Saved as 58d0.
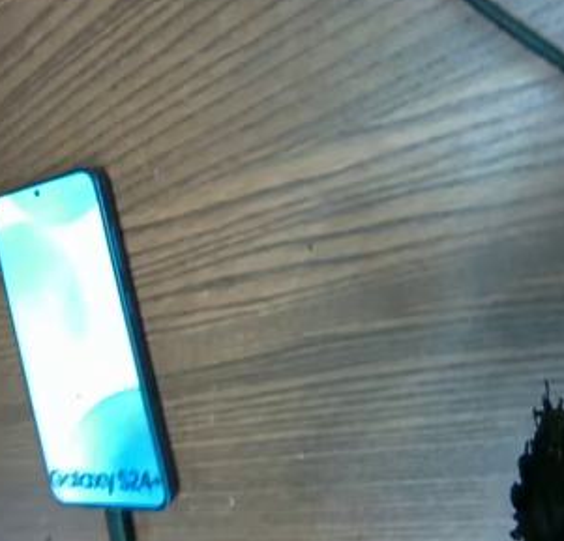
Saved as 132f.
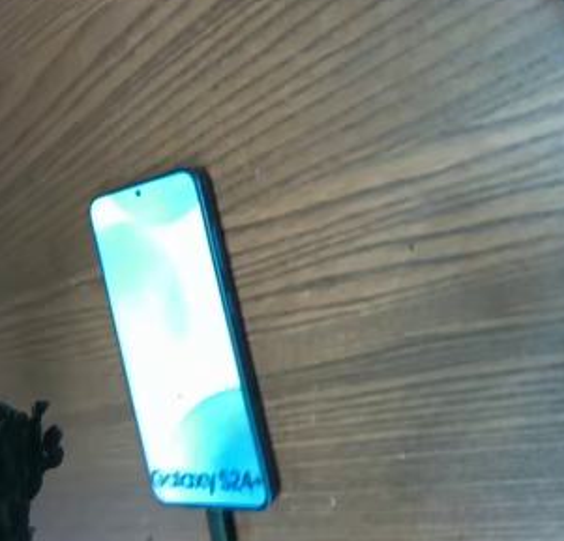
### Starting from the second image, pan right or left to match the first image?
Right.

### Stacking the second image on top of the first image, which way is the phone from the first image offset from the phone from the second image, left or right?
Left.

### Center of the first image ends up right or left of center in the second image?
Right.

